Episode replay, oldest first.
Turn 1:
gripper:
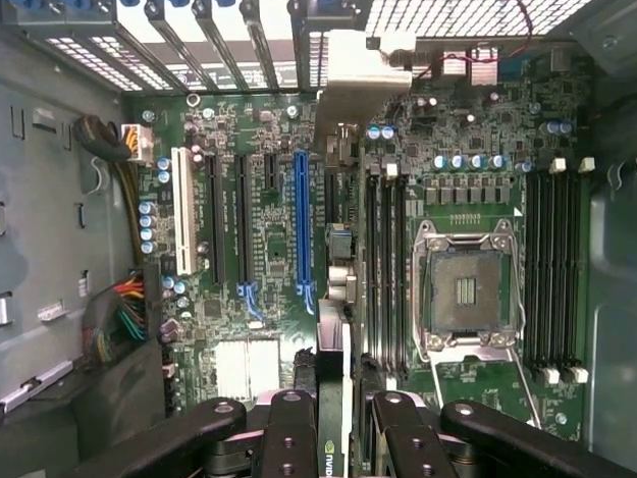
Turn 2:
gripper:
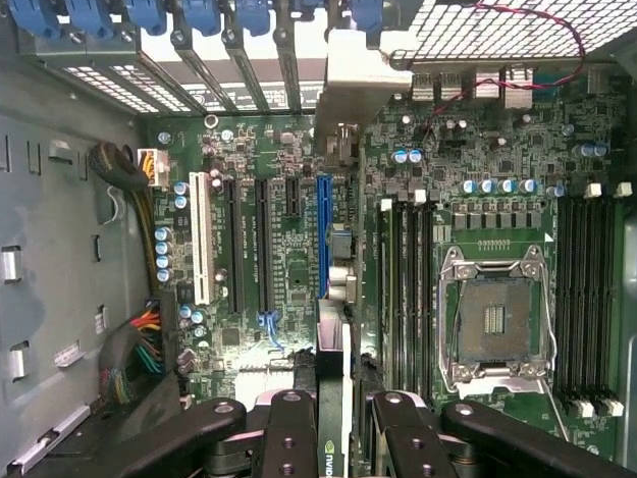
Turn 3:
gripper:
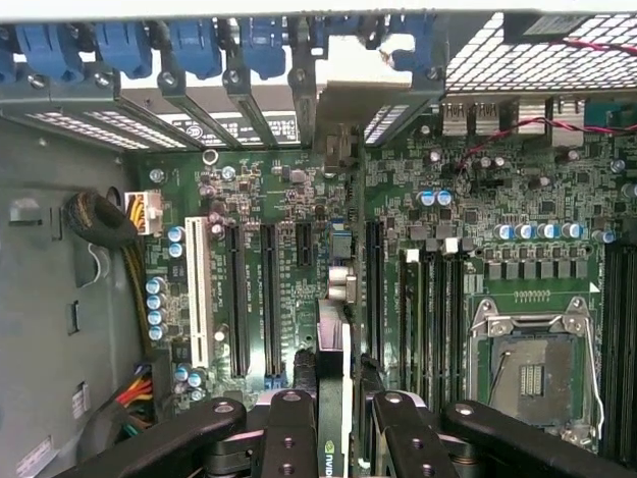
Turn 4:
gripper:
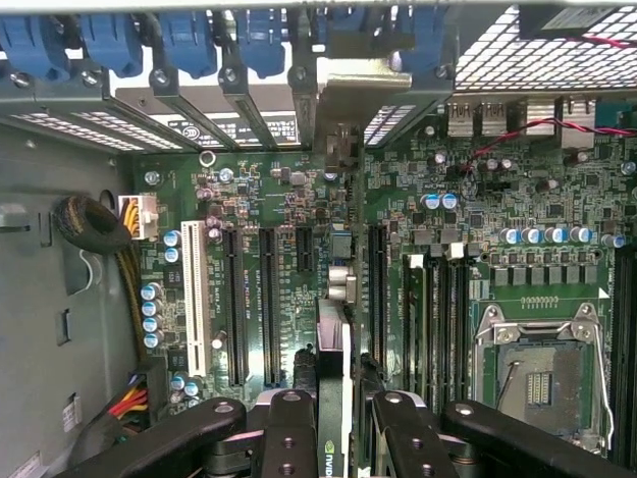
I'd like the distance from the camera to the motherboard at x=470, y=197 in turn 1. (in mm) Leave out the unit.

281

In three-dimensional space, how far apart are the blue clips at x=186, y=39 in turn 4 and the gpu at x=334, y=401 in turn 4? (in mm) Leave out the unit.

114

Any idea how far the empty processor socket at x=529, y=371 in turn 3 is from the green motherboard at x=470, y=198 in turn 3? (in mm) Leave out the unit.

112

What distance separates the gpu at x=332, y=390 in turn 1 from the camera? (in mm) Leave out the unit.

128

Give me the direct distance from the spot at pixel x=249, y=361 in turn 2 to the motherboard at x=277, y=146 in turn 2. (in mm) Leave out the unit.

148

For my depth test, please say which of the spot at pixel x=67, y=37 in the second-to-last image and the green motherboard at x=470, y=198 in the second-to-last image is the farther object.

green motherboard at x=470, y=198 in the second-to-last image

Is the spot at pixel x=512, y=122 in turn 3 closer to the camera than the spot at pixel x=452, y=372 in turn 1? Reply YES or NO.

YES.

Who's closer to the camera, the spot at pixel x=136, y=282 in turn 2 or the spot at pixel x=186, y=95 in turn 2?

spot at pixel x=186, y=95 in turn 2

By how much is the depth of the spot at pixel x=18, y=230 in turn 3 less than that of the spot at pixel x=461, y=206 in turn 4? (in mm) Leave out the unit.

81

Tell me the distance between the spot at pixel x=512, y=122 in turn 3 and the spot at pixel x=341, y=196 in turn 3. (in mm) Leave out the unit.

99

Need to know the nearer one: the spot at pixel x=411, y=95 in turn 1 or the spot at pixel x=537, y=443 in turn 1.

spot at pixel x=537, y=443 in turn 1

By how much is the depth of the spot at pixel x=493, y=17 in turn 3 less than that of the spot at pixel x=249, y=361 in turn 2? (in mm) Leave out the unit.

157

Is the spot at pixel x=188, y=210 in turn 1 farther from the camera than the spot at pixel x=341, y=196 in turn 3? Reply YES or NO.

YES.

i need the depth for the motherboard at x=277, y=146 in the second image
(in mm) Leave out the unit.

268

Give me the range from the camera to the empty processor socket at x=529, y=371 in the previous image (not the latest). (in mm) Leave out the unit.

242

